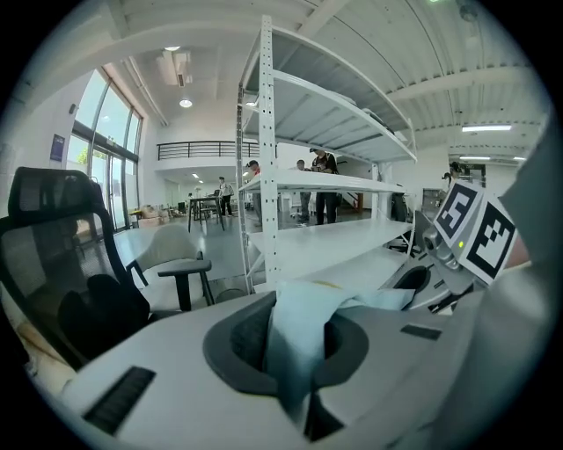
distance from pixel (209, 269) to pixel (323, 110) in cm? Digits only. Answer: 97.1
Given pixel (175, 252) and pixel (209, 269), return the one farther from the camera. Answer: pixel (175, 252)
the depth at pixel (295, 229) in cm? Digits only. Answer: 111.1
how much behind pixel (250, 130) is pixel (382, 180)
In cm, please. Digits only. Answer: 79.7
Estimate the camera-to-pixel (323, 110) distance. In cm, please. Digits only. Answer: 57.9
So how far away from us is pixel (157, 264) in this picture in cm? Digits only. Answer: 70.3
